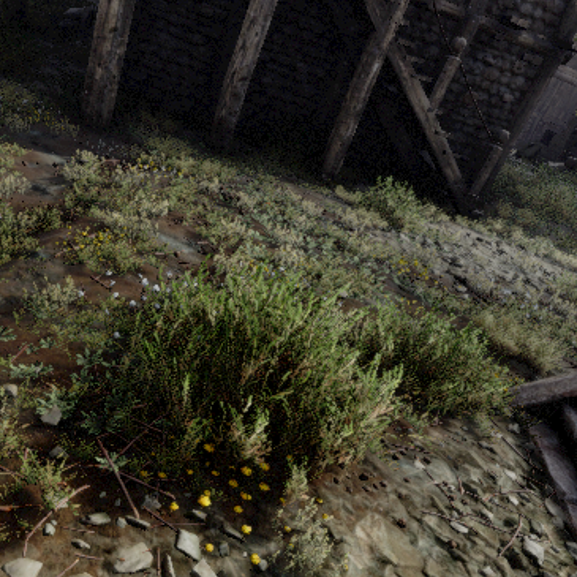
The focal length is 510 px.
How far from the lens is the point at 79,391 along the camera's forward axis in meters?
2.75

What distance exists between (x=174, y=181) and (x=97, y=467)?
570 cm

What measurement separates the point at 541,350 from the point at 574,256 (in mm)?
7271

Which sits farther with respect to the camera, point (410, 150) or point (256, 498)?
point (410, 150)

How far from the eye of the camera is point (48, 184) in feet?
22.2

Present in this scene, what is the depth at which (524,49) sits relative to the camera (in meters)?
13.8

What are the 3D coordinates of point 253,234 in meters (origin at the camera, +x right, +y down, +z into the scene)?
(-0.48, -0.62, 6.52)

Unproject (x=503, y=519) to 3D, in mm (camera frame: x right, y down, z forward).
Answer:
(1364, 1503, 3303)

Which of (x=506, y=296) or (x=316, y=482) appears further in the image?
(x=506, y=296)

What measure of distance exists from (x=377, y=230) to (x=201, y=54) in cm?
587

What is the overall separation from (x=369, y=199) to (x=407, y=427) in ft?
23.8

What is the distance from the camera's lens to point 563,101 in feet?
140

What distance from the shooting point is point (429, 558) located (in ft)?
8.96

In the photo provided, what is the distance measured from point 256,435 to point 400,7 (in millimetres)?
9762

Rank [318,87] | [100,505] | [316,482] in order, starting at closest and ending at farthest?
[100,505]
[316,482]
[318,87]

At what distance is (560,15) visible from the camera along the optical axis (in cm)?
1372

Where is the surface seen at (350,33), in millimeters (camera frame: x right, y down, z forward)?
(1166, -5313, 12314)

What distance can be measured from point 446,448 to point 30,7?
15404 mm

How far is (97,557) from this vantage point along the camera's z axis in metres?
1.95

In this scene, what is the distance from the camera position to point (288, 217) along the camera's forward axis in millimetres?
7772

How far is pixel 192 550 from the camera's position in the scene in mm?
2142

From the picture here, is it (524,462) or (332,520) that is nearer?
(332,520)

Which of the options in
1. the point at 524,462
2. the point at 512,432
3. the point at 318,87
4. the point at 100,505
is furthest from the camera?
the point at 318,87
